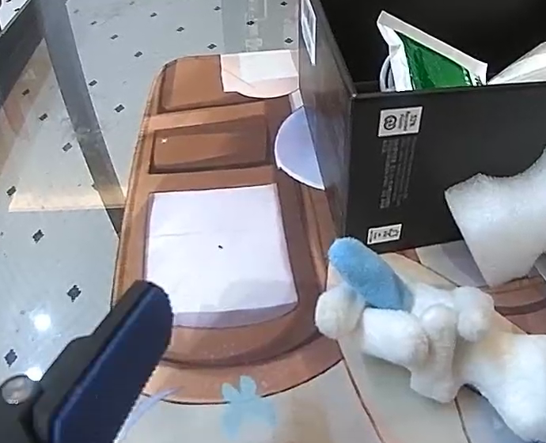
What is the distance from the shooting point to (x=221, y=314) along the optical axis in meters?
0.174

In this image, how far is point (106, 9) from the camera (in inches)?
14.63

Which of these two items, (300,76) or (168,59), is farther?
(168,59)

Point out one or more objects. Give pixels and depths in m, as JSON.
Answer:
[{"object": "blue ear", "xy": [369, 275], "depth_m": 0.142}, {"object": "illustrated mat", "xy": [236, 408], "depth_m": 0.150}, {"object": "green-and-white packet", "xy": [430, 59], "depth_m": 0.190}, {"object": "black box", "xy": [482, 131], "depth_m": 0.142}]

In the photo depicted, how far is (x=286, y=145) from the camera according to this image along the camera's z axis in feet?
0.759

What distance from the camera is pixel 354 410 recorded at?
0.146 m

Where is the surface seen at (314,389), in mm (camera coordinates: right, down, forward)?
(11, 55, 152)

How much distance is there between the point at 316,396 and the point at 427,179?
8.1 centimetres

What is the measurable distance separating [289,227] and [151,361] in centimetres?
10.6

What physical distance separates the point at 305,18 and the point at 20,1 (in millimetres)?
1791

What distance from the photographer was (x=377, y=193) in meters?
0.158

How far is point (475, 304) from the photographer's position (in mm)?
131

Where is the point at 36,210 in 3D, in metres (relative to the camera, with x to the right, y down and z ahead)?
(-0.117, -0.001, 0.219)

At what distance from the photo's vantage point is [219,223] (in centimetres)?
20.2

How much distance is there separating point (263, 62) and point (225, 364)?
191 millimetres

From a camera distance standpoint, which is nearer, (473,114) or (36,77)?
(473,114)

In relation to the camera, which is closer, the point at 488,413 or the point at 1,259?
the point at 488,413

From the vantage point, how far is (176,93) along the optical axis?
0.876ft
